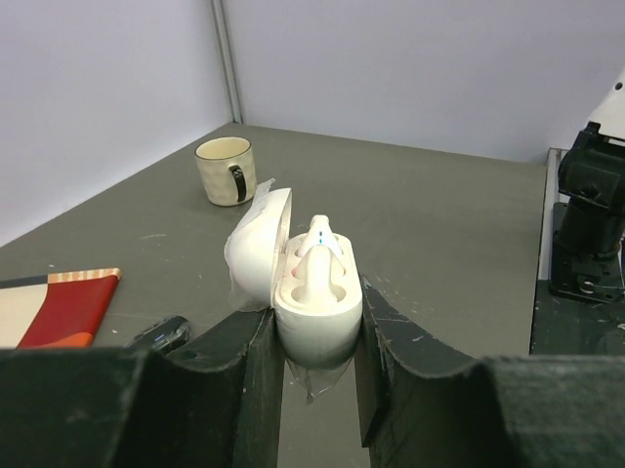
Can you tell how much farther the camera is from the surface at [209, 21] than from the surface at [393, 181]? A rough figure will do.
Answer:
0.20m
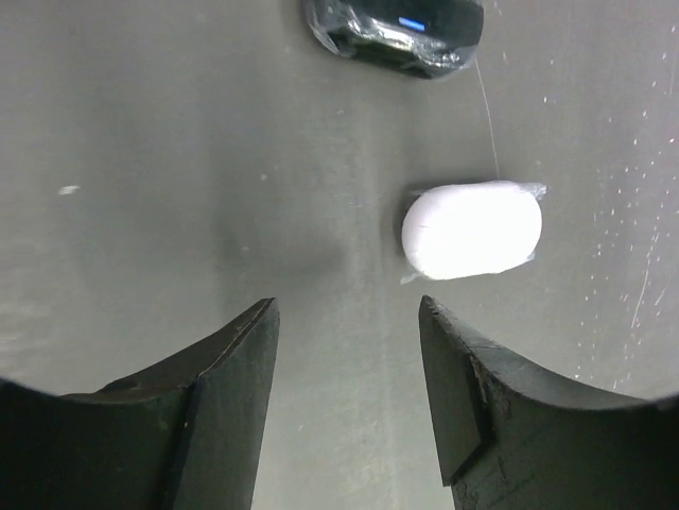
Can you tell how much farther the camera is from the surface at [310, 464] than from the surface at [470, 358]? A rough figure will do.
Answer:
0.10m
